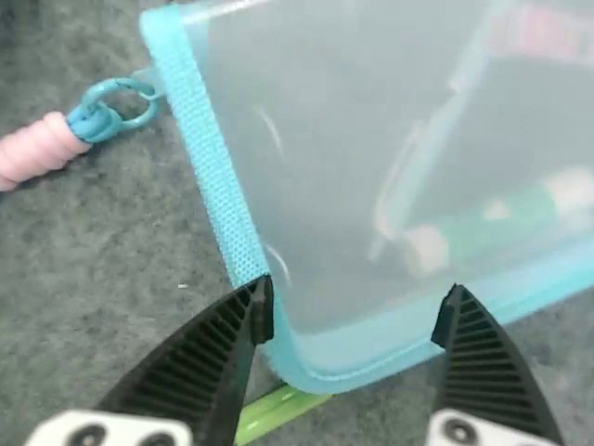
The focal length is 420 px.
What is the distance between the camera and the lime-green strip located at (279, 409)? about 6.2 in
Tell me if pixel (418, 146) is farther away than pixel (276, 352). yes
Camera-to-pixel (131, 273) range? about 5.9 in
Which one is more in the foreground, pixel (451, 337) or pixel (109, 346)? pixel (451, 337)
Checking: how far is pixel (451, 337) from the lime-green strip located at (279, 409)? about 3.2 in
